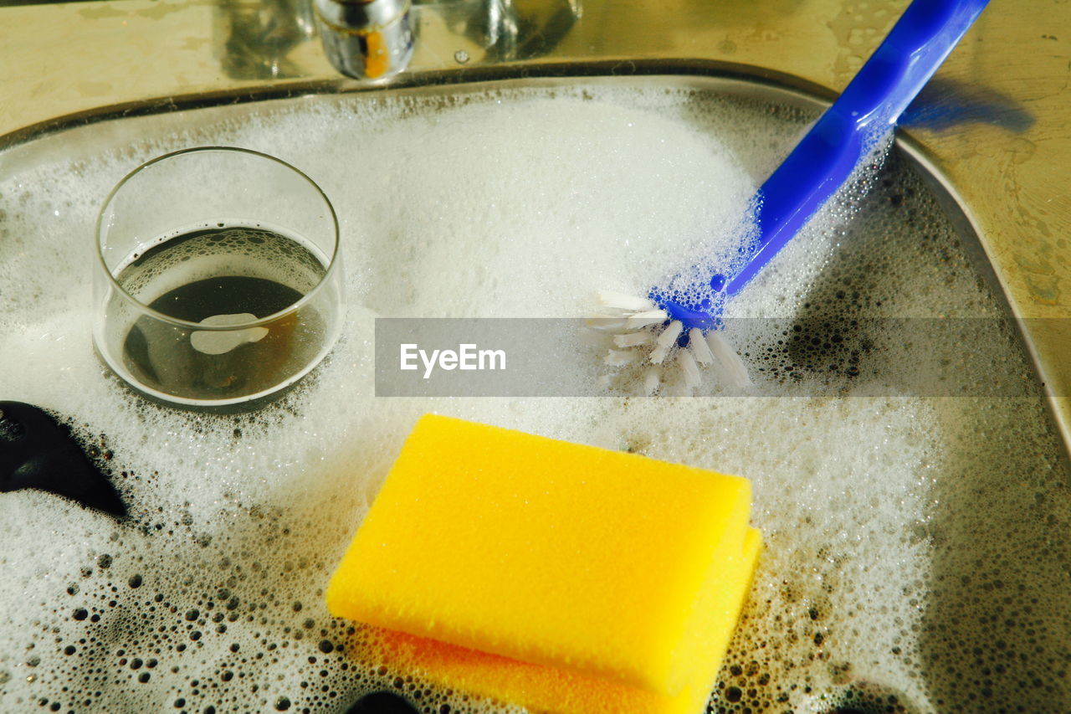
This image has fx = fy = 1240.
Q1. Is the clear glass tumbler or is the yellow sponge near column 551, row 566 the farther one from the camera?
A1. clear glass tumbler

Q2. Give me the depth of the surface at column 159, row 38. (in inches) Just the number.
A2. 18.3

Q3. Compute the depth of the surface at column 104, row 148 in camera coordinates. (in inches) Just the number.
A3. 18.0

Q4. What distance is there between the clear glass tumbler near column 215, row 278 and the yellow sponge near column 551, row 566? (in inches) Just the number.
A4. 6.4

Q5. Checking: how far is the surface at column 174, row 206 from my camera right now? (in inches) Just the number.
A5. 16.9

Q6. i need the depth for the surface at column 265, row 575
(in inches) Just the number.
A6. 15.8

